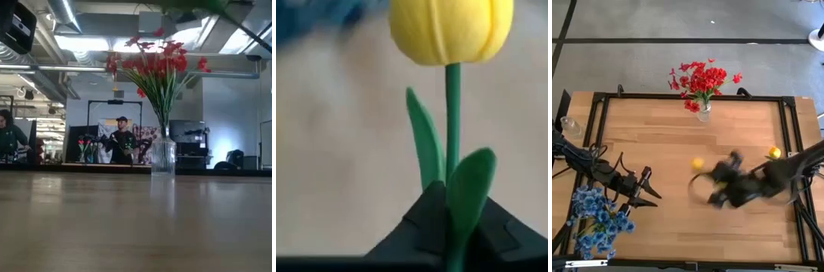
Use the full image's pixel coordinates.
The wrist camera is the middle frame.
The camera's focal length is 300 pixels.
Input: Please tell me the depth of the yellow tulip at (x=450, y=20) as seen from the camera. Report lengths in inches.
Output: It's roughly 3.6 in from the lens.
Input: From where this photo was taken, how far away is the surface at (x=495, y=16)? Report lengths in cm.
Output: 9.4 cm from the camera.
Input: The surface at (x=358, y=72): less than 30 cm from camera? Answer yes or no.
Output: No.
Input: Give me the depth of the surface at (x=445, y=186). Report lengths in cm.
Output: The surface at (x=445, y=186) sits about 9.6 cm away.
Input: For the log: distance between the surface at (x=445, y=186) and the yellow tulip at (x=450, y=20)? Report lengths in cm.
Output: My estimate is 5.1 cm.
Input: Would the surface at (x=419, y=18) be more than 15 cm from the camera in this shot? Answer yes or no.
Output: No.
